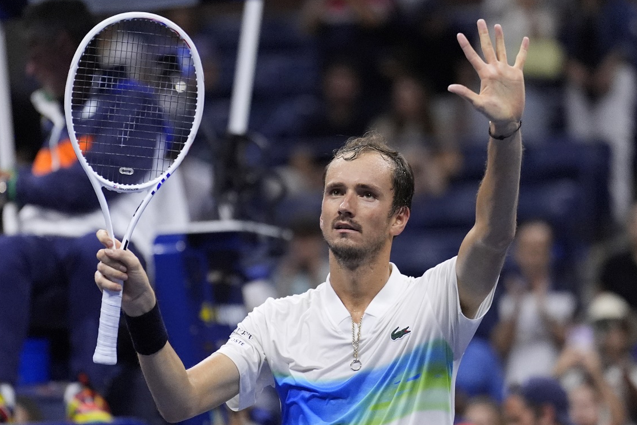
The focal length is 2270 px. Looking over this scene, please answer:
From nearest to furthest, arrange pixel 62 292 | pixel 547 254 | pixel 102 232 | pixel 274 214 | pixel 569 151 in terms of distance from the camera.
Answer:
pixel 102 232
pixel 62 292
pixel 274 214
pixel 547 254
pixel 569 151

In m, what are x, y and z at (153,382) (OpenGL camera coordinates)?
(-0.43, -0.44, -5.85)

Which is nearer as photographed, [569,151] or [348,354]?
[348,354]

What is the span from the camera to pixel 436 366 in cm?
610

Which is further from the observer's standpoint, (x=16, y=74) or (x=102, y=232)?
(x=16, y=74)

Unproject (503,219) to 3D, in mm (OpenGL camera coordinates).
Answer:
(473, -19, -5807)

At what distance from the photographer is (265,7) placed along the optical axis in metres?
25.3

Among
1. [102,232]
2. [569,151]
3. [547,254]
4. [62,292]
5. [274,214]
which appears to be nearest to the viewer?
[102,232]

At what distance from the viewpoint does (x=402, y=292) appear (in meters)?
6.37

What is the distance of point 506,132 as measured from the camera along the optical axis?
5.74 metres

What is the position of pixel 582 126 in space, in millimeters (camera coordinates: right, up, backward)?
(2165, 710, -18650)

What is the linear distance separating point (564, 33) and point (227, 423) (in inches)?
350

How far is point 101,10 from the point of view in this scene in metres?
10.1

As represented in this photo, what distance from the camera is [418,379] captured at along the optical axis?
6041 millimetres

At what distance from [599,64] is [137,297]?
1286 centimetres

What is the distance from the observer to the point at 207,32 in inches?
930

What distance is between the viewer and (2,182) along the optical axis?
9169 millimetres

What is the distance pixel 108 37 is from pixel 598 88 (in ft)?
33.1

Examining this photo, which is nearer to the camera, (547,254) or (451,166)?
(547,254)

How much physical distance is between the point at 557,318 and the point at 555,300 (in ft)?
1.48

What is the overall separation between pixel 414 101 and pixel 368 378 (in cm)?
1267

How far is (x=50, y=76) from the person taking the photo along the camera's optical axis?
9303 mm

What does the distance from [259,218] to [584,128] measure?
8.39m
